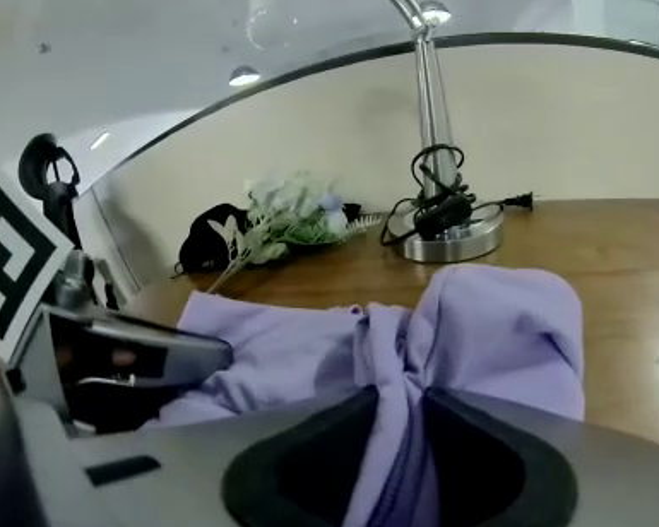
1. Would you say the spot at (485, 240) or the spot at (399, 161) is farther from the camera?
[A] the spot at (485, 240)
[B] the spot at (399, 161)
B
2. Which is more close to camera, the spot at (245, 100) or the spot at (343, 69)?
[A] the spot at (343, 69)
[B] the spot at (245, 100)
A
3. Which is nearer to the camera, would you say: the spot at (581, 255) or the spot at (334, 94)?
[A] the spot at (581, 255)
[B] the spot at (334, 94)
A
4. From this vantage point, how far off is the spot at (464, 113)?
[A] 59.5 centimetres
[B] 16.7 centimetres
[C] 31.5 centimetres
C
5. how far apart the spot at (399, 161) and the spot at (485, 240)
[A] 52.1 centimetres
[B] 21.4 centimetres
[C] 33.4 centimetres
B
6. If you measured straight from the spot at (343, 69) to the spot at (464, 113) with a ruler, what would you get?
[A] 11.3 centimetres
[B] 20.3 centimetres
B
